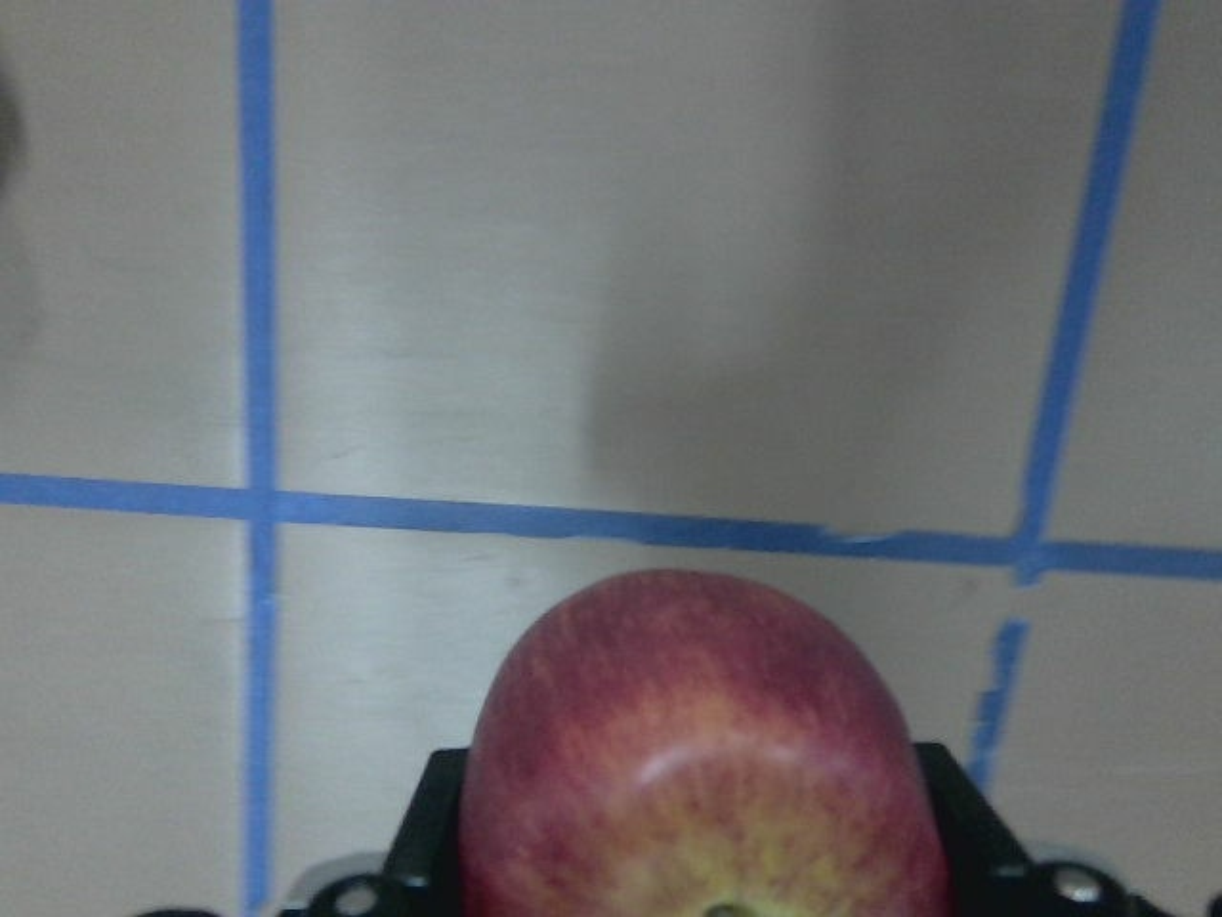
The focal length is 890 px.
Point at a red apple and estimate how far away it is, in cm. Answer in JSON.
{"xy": [694, 753], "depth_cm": 11.5}
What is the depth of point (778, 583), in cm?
27.8
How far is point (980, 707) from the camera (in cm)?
28.7
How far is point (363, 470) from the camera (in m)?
0.271
